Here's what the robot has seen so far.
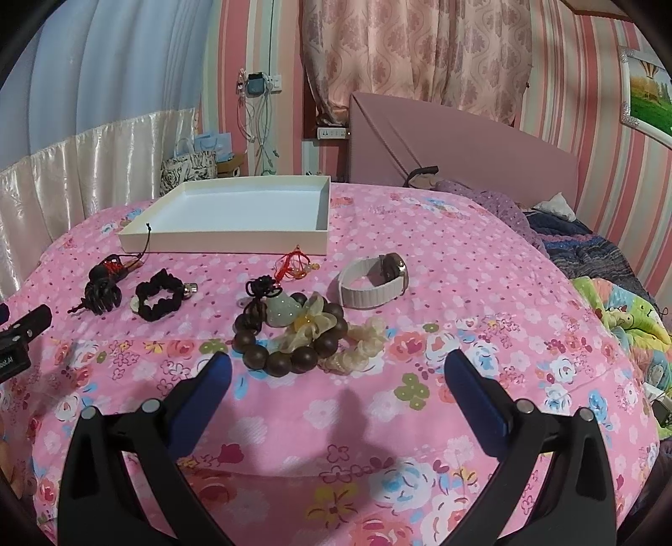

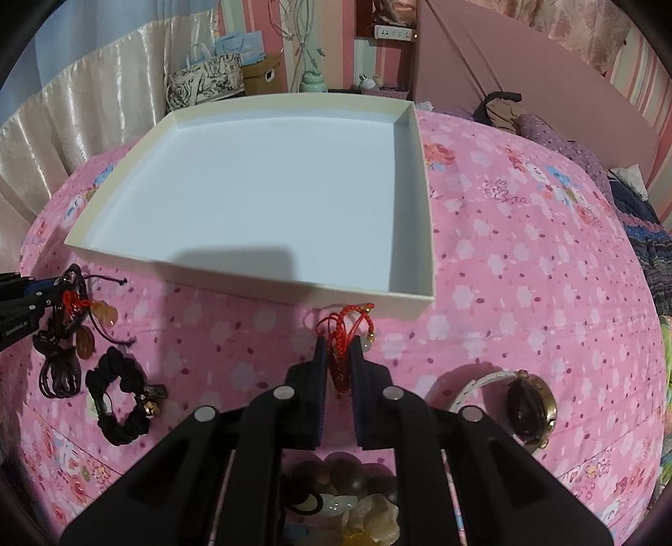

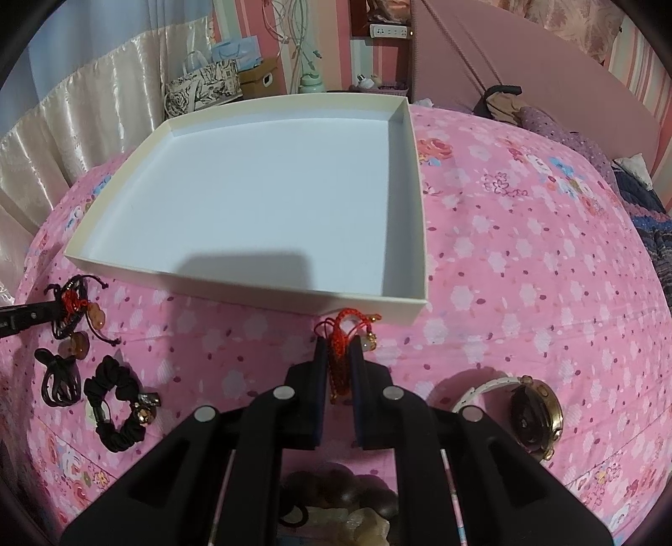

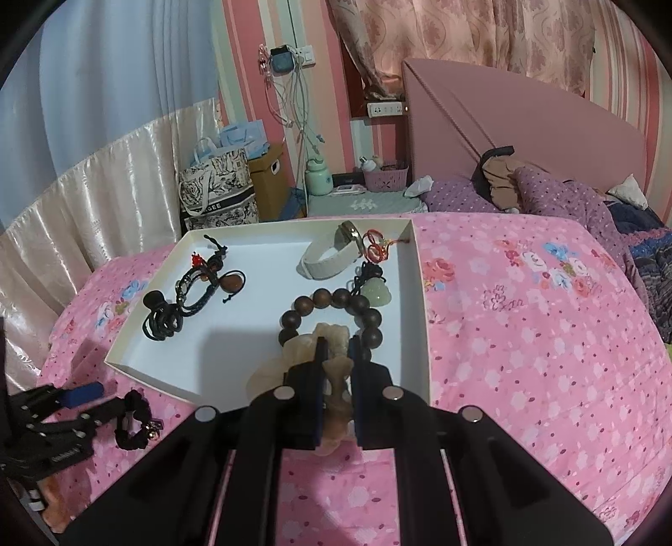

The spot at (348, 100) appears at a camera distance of 35.3 inches.
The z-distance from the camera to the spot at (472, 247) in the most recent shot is 11.1 inches.
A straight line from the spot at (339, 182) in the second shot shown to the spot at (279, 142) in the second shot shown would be 3.8 inches long.
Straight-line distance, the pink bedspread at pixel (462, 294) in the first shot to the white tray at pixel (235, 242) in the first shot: 11.0 inches.
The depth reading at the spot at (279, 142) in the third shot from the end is 9.6 inches.
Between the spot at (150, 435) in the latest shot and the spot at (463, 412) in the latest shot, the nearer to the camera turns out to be the spot at (463, 412) in the latest shot.
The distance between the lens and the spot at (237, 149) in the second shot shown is 9.6 inches.
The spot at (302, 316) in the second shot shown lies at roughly 6.1 inches from the camera.
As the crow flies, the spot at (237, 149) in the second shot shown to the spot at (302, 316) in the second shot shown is 8.0 inches.
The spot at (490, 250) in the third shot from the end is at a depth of 6.7 inches.
